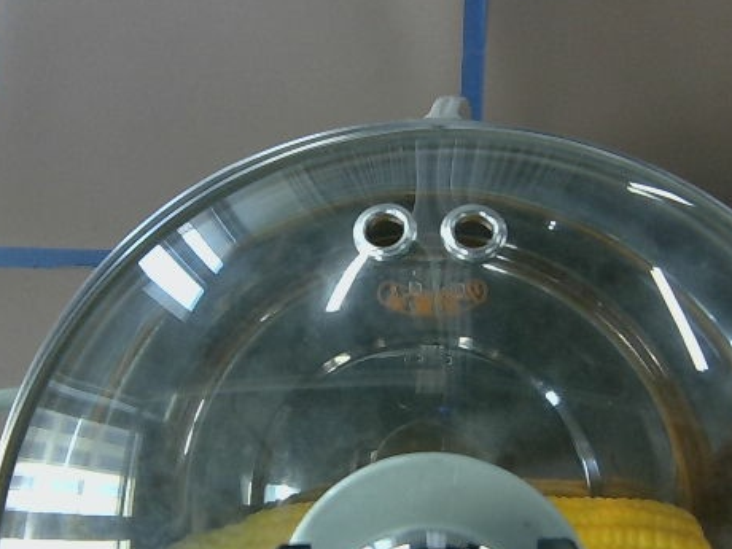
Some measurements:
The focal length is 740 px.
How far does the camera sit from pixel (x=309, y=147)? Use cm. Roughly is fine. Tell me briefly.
Close to 20 cm.
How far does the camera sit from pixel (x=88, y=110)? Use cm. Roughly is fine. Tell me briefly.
Close to 36 cm.
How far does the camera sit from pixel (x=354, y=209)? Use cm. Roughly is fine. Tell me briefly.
Close to 22 cm.
